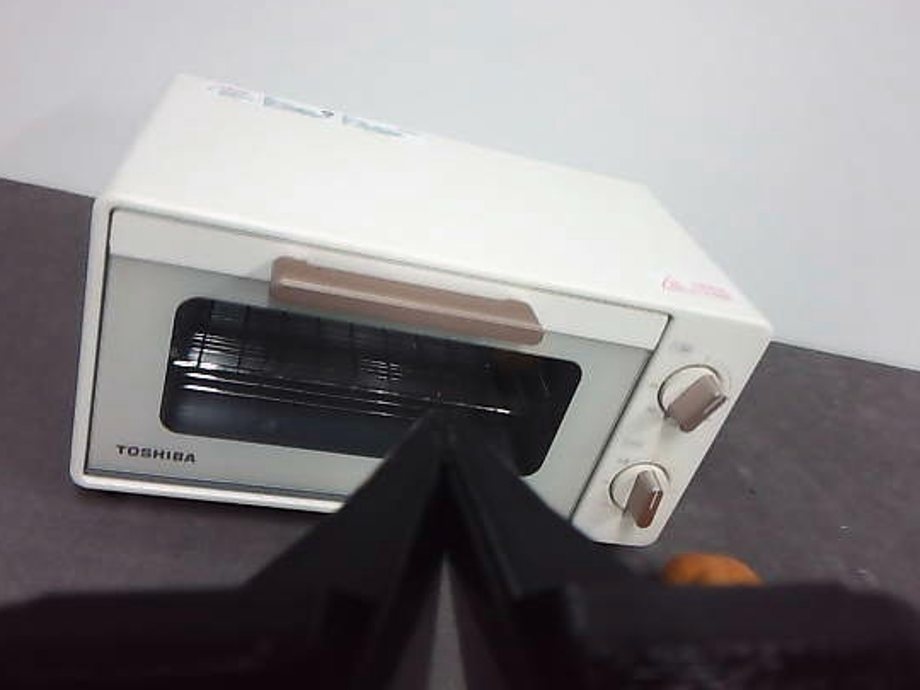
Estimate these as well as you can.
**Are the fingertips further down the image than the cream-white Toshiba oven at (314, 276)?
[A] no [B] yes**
B

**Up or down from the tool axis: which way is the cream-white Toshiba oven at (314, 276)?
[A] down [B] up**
A

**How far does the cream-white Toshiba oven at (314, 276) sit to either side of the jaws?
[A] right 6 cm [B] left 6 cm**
B

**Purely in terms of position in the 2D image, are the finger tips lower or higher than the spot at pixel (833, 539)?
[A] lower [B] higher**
B

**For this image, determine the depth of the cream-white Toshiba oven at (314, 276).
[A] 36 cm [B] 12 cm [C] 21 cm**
A

